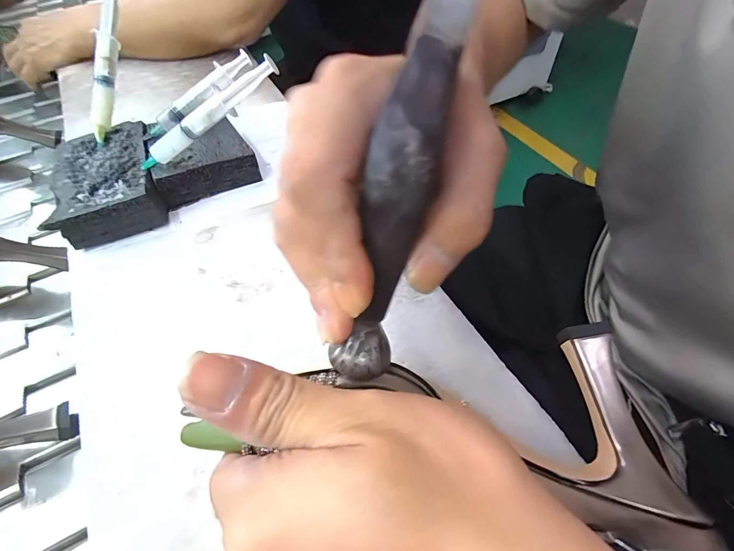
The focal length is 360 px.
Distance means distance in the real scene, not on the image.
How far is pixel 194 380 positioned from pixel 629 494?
17.1cm

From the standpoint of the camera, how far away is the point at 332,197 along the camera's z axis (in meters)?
0.11

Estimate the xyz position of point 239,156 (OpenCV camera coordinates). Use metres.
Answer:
(-0.116, -0.107, 0.327)

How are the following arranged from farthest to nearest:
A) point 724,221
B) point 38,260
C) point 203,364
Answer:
point 38,260 → point 724,221 → point 203,364

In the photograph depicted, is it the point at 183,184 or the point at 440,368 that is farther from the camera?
the point at 183,184

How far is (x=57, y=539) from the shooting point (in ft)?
0.77

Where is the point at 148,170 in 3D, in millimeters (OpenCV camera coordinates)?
(-190, -91, 314)

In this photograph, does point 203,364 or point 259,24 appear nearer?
point 203,364

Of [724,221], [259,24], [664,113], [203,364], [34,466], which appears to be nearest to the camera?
[203,364]

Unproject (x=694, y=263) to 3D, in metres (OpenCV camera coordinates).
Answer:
(0.195, -0.007, 0.215)

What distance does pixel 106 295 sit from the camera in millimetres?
289

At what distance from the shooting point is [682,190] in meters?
0.22

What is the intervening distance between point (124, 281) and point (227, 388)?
0.788 feet

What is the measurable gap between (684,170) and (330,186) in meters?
0.23

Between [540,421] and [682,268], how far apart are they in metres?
0.13

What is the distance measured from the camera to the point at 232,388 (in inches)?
4.28

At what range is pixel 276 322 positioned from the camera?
26.9 centimetres

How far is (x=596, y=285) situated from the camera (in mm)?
367

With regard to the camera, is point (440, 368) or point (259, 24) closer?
point (440, 368)

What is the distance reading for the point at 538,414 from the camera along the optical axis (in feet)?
0.72

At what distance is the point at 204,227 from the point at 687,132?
346 mm

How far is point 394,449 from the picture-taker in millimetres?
98
